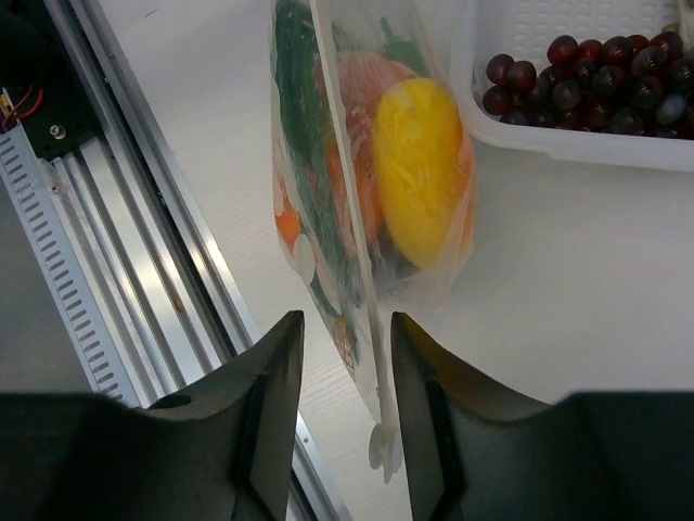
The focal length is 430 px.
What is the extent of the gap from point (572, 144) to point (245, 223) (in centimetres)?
26.4

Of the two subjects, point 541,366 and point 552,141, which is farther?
point 541,366

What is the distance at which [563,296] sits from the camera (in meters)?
0.337

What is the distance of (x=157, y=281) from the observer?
0.393m

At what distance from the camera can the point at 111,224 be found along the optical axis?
0.405m

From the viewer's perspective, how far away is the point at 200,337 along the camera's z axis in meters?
0.384

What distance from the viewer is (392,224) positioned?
227mm

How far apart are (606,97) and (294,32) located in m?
0.230

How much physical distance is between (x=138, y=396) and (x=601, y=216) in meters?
0.431

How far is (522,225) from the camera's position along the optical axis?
1.130ft

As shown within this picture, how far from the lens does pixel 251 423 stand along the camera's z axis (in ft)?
0.235

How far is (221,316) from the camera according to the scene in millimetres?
383

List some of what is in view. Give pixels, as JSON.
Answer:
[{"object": "zipper", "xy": [356, 205]}]

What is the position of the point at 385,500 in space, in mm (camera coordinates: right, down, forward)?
(28, 196, 351)

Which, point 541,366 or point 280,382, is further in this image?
point 541,366

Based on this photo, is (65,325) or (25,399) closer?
(25,399)

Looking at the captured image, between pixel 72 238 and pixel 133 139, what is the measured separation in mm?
114

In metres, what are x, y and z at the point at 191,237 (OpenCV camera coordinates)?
(-0.148, -0.026, 0.392)
